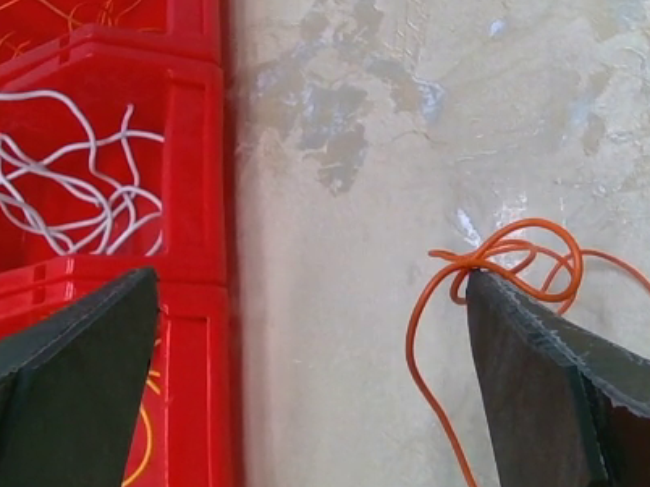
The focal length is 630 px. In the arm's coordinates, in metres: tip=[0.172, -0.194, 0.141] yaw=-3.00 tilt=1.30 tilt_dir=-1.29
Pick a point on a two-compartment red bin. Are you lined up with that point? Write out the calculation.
Two-compartment red bin: at (92, 4)
Where the gripper would land if lowered vertically: (471, 361)
Error right in the image ≈ -0.234 m
Error up in the image ≈ 0.251 m
Image right, in the arm's axes = (cos(yaw), sin(yaw)) = (cos(-3.00), sin(-3.00)) = (-0.990, -0.141)
Image up, in the arm's axes = (-sin(yaw), cos(yaw)) = (0.141, -0.990)
Move = error right · image right + error up · image up = -0.234 · (-0.990, -0.141) + 0.251 · (0.141, -0.990) = (0.267, -0.215) m
Target = tip + move = (0.172, -0.194) + (0.267, -0.215) = (0.439, -0.409) m
Length of the move = √(0.267² + (-0.215)²) = 0.343 m
Lined up (within 0.02 m)? 0.343 ≥ 0.02, so no
